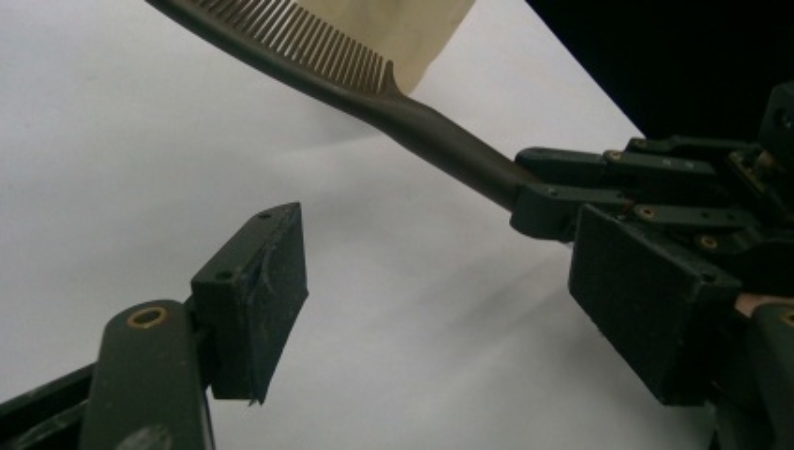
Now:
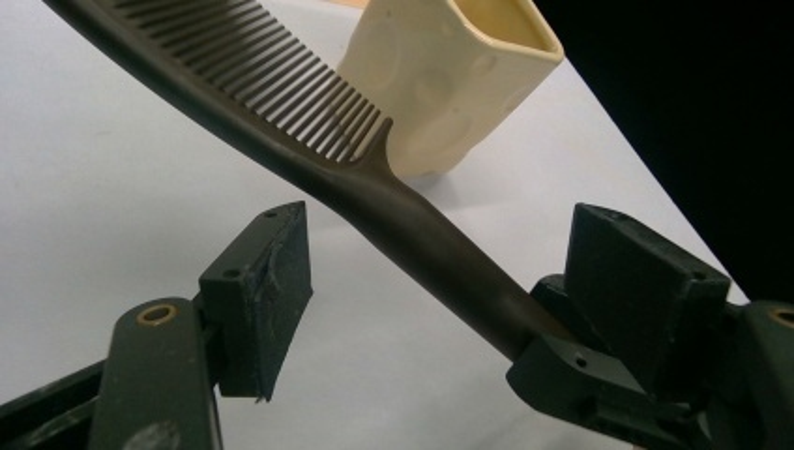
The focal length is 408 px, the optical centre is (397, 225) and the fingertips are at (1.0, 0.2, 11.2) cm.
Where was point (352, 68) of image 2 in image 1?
[310, 0]
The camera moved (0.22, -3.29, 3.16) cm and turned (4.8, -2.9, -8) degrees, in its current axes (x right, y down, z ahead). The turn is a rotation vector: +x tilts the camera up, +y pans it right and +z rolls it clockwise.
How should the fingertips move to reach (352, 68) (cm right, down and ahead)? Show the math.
Same point in image 1: (310, 0)
Lens distortion: small
With the camera's turn undone = (310, 0) rotated by (-4.8, 2.9, 8) degrees = (363, 36)
Disparity in y = 36 - 68 = -32 px
Pixels from centre = 36 - 225 = -189 px
Depth = (focal length * move down - pixels from centre * move ahead) / disparity = (408 * (-3.29) - (-189) * 3.16) / (-32) = (-1342.32 - (-597.24)) / (-32) = -745.08 / (-32) = 23.3 cm
Right of the camera = (x - centre x) * depth / focal length = (352 - 397) * 23.3 / 408 = -2.6 cm
Down from the camera = (y - centre y) * depth / focal length = (68 - 225) * 23.3 / 408 = -9.0 cm
From the fingertips = (right, down, depth) - fingertips = (-2.6, -9.0, 23.3) - (1.0, 0.2, 11.2) = (-3.6, -9.2, 12.1) cm
Between the fingers? no
